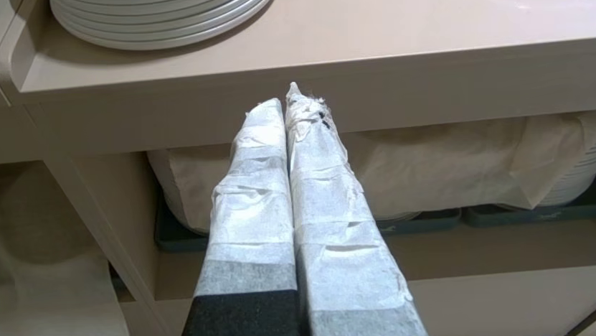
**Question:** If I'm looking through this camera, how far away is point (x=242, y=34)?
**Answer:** 41.0 centimetres

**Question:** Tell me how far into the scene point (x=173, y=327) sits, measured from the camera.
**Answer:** 83.9 centimetres

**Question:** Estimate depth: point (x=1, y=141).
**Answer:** 41.5 centimetres

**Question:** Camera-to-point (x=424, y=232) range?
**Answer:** 84.0 centimetres

